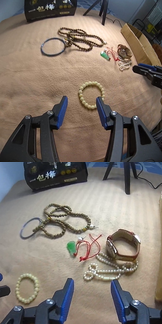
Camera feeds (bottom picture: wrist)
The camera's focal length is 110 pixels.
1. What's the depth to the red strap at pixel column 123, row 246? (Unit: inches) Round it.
It's 7 in away.
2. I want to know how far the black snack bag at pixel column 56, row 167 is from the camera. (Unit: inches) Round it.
Depth: 13 in.
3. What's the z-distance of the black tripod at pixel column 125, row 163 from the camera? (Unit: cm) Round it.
Maybe 24 cm.
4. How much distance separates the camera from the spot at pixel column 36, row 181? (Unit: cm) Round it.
About 36 cm from the camera.
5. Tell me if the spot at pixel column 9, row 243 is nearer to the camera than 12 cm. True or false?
False.
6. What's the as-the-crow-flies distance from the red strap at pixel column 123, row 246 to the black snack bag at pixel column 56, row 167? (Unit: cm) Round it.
About 35 cm apart.
